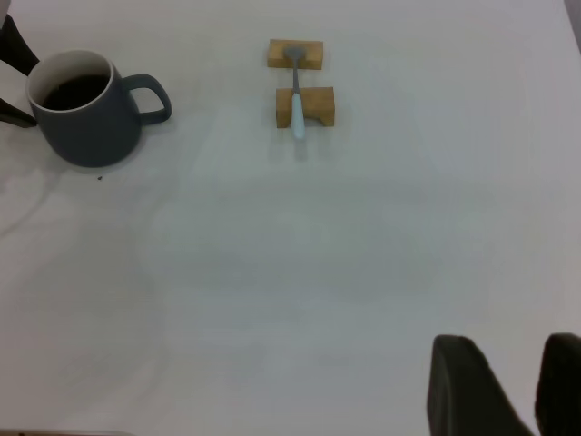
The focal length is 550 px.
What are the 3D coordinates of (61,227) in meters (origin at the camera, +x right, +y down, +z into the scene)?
(-0.220, 0.005, 0.545)

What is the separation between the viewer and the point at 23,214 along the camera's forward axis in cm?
55.1

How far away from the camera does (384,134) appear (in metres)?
0.60

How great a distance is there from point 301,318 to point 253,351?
0.05 meters

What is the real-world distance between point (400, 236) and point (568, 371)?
1.412ft

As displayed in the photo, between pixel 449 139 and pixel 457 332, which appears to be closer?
pixel 457 332

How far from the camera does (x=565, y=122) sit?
607 mm

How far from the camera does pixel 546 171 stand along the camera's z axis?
577mm

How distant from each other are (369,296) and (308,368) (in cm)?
8.8

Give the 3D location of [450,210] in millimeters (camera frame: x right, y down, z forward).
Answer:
(165, -12, 555)

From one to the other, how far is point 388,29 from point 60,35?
0.39 metres

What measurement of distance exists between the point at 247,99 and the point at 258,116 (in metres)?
0.03

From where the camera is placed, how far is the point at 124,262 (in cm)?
52.9

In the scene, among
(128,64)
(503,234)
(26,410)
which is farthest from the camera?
(128,64)

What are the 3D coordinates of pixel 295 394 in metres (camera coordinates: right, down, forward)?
(0.008, 0.146, 0.471)

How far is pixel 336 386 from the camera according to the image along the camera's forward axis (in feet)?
1.56

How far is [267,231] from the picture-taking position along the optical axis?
1.785ft

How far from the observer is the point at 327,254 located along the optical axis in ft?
1.75

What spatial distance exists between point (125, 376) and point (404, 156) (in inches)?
13.73

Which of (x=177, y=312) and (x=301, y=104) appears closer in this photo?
(x=177, y=312)

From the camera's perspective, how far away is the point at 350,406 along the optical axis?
46.7cm

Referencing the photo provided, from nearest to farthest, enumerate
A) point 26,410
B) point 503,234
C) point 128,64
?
point 26,410 < point 503,234 < point 128,64
